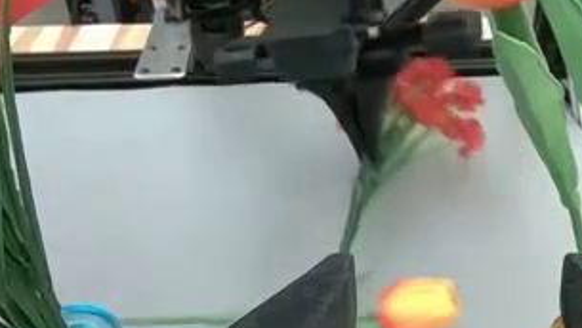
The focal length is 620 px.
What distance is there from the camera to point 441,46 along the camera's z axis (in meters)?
0.37

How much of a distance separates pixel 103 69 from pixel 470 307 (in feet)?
1.57

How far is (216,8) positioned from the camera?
629 millimetres

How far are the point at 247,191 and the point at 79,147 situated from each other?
167 mm

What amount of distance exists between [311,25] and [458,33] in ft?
0.31

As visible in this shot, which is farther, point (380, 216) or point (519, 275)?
point (380, 216)

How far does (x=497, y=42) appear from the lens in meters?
0.17

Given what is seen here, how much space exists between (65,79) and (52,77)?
16 mm

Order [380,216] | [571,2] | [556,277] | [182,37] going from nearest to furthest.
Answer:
[571,2]
[556,277]
[380,216]
[182,37]

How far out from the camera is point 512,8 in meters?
0.17

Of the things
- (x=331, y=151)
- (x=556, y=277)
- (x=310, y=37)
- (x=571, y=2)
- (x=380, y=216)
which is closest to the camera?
(x=571, y=2)

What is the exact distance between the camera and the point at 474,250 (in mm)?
459

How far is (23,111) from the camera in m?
0.65

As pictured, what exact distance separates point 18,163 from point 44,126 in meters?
0.46

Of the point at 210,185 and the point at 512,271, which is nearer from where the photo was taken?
the point at 512,271

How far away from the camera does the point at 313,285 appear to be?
0.302 feet

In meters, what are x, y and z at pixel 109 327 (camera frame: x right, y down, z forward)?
(-0.070, 0.065, 0.261)

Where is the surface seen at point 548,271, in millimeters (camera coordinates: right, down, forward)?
(192, 81, 435)

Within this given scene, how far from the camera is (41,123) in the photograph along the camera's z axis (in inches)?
24.74

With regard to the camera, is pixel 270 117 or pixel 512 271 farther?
pixel 270 117

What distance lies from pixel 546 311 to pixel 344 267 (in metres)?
0.36

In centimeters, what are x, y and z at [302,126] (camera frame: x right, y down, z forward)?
(1.4, -3.6, 60.9)

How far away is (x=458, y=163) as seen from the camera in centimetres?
55.1
